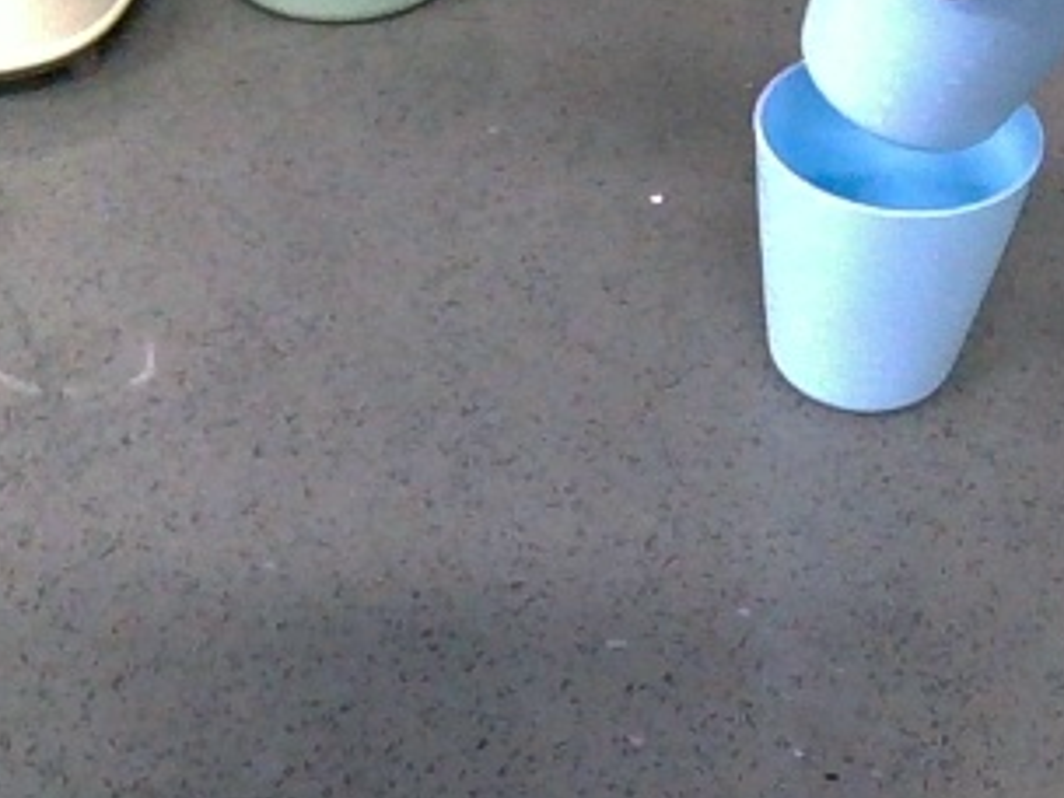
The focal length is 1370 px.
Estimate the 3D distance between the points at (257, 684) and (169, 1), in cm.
34.5
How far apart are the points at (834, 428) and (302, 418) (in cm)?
16.1
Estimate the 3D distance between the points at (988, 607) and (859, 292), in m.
0.093
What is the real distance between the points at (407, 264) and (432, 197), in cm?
3.8
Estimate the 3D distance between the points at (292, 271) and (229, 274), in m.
0.021
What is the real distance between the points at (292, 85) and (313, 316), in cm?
13.7
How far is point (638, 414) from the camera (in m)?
0.414
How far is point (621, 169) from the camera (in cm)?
49.1
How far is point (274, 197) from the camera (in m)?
0.485
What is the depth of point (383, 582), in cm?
37.5
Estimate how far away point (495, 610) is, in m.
0.368
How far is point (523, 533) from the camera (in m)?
0.386
